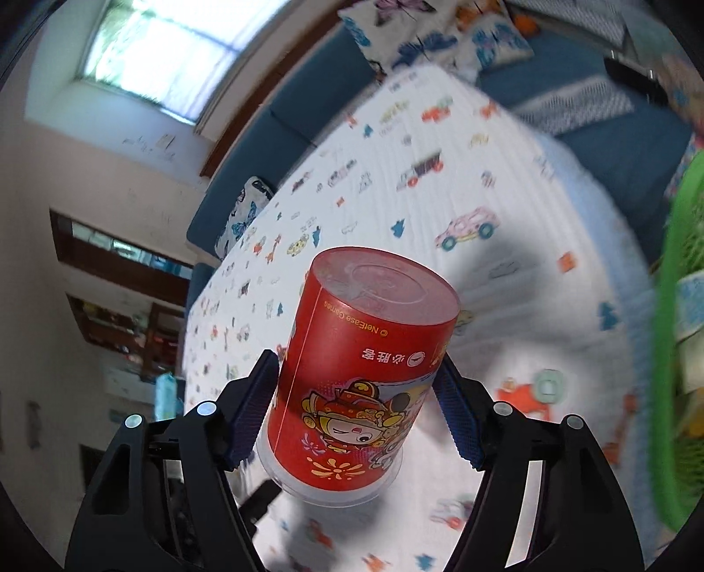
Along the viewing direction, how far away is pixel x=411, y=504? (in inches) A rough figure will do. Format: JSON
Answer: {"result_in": 6}
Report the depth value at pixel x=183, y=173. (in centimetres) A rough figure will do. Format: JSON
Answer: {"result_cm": 138}
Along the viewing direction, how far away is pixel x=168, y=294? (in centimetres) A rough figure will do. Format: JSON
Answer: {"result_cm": 246}
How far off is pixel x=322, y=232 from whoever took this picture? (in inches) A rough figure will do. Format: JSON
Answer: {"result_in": 14}
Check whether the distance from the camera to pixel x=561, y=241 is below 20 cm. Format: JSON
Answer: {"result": true}
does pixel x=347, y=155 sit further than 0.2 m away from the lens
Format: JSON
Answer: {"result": true}
